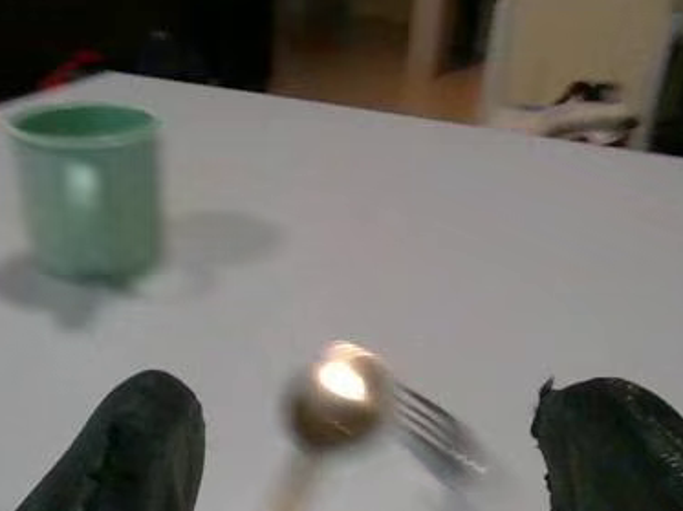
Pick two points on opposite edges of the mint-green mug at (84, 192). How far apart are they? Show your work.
True span ~ 6.9 cm
Edge pixels: (21, 195), (160, 189)
Span in pixels = sqrt((160 - 21)**2 + (195 - 189)**2) = 139 px
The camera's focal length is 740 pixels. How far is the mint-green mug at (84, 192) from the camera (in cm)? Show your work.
Distance = focal length * true span / span in pixels = 740 * 6.9 / 139 = 36.7 cm
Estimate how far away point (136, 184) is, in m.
0.375
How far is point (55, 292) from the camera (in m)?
0.382
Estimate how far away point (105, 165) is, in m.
0.355
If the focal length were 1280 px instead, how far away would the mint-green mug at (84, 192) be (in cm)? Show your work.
Distance = focal length * true span / span in pixels = 1280 * 6.9 / 139 = 63.5 cm
